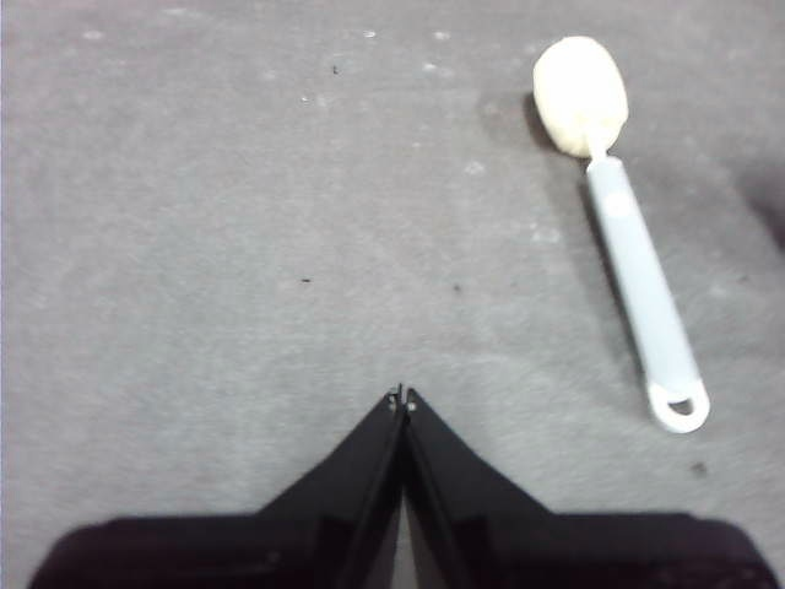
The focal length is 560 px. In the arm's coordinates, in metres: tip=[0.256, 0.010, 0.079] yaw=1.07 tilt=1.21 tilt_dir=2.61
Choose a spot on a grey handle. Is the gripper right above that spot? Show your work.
Grey handle: at (675, 381)
Where the gripper would land: (387, 544)
Error right in the picture ~ 0.111 m
Error up in the picture ~ 0.060 m
Picture right, in the arm's axes = (cos(yaw), sin(yaw)) = (cos(1.07), sin(1.07)) = (0.480, 0.877)
Picture up, in the arm's axes = (-sin(yaw), cos(yaw)) = (-0.877, 0.480)
Move = error right * picture right + error up * picture up = 0.111 * (0.480, 0.877) + 0.060 * (-0.877, 0.480) = (0.001, 0.126) m
New position = tip + move = (0.256, 0.010) + (0.001, 0.126) = (0.257, 0.136) m
Length of the move = sqrt(0.001**2 + 0.126**2) = 0.126 m
Lined up (within 0.02 m)? 0.126 >= 0.02, so no
